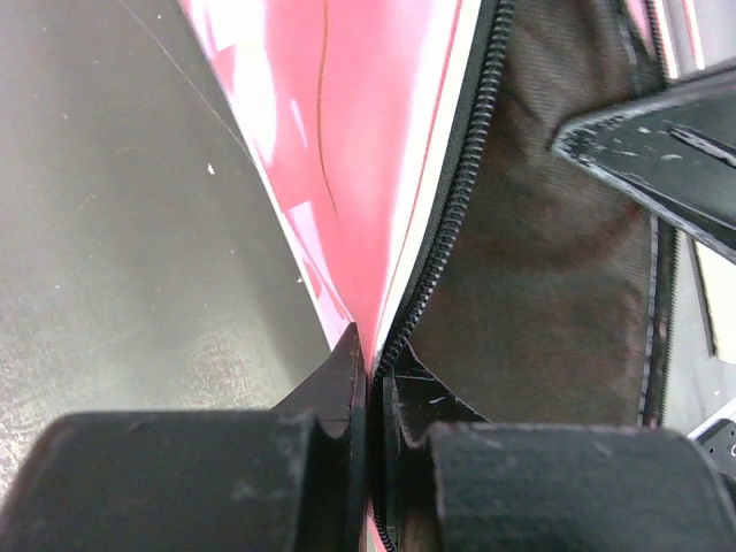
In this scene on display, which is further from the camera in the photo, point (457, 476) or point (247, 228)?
point (247, 228)

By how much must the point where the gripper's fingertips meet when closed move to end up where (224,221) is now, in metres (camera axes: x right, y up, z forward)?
(-0.094, 0.054, 0.130)

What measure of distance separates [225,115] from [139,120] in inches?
1.91

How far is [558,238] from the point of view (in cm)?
16.9

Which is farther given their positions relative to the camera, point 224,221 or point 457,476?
point 224,221

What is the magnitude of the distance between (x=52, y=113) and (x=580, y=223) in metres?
0.269

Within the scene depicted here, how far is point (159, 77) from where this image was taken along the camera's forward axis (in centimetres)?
25.8

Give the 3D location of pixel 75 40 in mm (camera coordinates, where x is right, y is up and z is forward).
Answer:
(-162, 128, 240)

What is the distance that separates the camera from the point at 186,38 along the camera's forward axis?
0.860 ft

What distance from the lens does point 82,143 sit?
9.67 inches

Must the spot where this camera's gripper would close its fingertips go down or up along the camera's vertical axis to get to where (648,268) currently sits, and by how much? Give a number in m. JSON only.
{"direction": "up", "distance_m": 0.022}

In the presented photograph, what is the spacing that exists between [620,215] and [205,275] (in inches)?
8.92

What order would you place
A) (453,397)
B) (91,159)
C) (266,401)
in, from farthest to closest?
(266,401), (91,159), (453,397)

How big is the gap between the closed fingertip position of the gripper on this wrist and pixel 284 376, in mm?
172

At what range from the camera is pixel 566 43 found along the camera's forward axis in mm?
139

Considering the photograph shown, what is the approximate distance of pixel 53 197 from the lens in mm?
242

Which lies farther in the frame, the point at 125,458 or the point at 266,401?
the point at 266,401

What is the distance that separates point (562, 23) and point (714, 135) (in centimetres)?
5.6

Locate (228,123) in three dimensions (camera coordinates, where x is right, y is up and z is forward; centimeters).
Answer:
(-9.0, 9.4, 27.6)

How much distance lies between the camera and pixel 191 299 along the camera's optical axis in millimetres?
275

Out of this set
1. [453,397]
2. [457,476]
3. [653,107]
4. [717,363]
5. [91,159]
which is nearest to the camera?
[457,476]

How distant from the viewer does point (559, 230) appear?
0.168 metres

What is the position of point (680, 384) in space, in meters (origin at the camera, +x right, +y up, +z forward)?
(0.328, -0.116, 0.476)

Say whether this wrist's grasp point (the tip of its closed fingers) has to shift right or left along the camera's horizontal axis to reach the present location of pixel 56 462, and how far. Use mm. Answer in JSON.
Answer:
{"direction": "left", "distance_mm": 24}

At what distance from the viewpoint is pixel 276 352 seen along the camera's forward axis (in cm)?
29.9

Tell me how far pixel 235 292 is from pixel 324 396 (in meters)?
0.214

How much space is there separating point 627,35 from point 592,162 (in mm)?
39
